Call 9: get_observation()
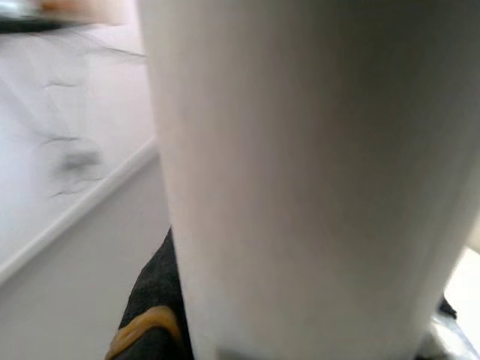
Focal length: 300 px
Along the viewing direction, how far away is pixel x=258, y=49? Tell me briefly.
I'd say 43 millimetres.
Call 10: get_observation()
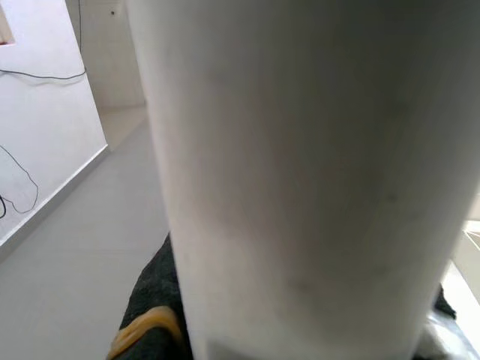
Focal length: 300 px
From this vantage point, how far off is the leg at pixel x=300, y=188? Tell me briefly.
Roughly 54 millimetres from the viewpoint.
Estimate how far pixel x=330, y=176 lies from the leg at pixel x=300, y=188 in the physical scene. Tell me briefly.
Approximately 6 millimetres.
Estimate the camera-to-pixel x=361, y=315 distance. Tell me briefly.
Approximately 65 millimetres.
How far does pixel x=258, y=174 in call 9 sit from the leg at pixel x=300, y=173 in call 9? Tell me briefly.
That's roughly 6 millimetres.
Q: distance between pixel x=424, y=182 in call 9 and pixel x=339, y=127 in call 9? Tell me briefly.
It comes to 17 millimetres.
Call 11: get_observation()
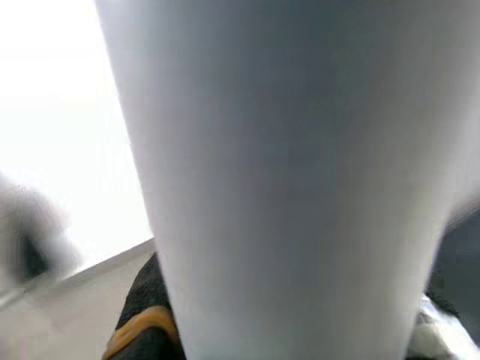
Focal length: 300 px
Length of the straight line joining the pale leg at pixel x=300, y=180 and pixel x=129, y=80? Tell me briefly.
roughly 44 millimetres
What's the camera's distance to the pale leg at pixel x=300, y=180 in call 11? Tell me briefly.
52 millimetres.
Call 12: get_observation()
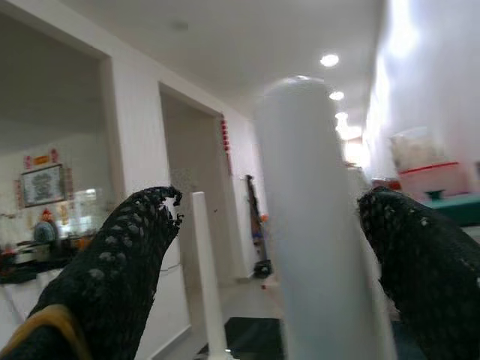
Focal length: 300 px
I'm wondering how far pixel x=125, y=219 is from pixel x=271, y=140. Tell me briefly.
It's about 45 millimetres.
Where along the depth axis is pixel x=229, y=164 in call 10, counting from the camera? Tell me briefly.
Roughly 56 millimetres from the viewpoint.
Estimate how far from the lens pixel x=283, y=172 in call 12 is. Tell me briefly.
86 millimetres or so.
